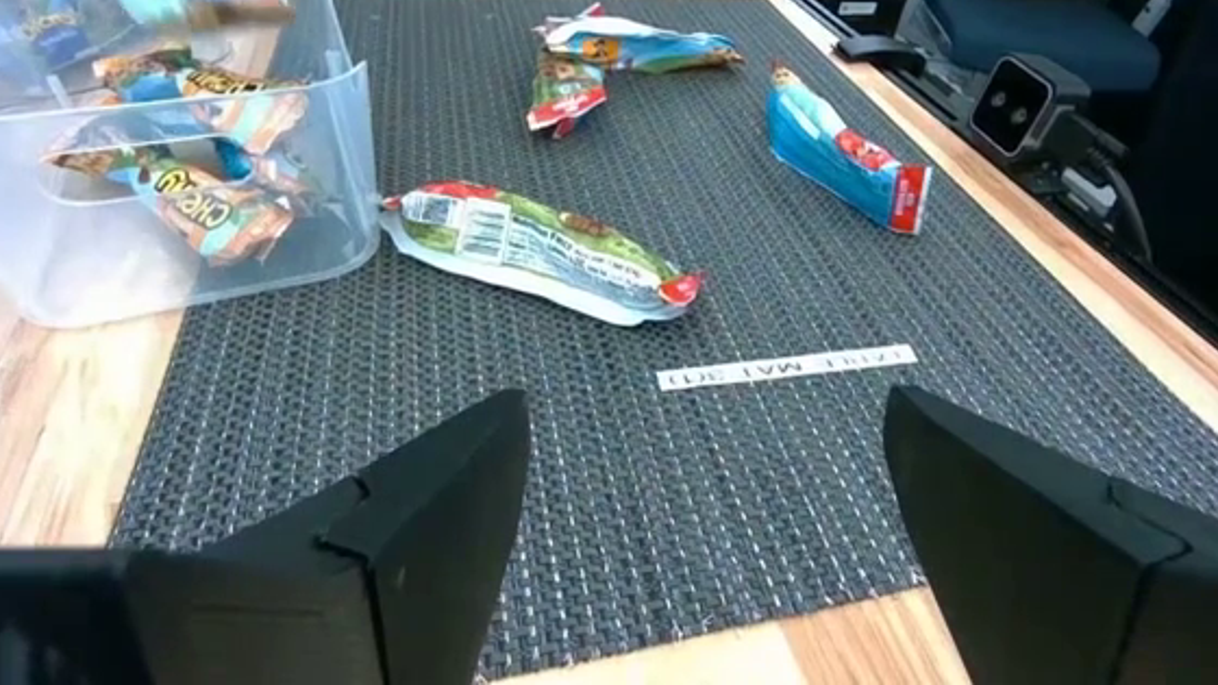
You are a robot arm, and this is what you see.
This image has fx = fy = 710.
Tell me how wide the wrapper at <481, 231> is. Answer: 1.4 inches
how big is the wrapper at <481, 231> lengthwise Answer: 5.2 inches
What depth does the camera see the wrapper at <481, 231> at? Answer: 11.0 inches
